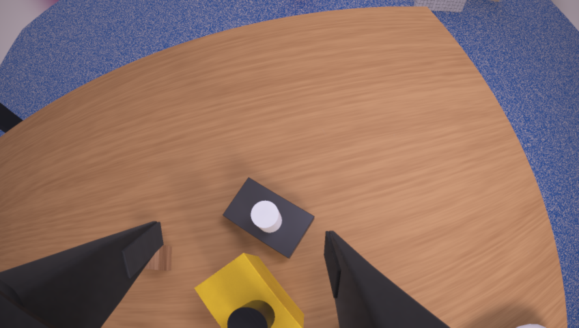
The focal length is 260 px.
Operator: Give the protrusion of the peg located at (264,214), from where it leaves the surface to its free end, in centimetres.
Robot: 2.7
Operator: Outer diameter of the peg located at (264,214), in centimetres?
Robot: 2.1
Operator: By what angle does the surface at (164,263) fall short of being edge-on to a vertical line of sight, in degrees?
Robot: 0
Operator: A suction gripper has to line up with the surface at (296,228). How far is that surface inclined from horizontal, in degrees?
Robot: 0
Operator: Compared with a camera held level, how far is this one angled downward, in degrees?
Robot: 67
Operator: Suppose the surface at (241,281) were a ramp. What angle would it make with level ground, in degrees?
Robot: 0
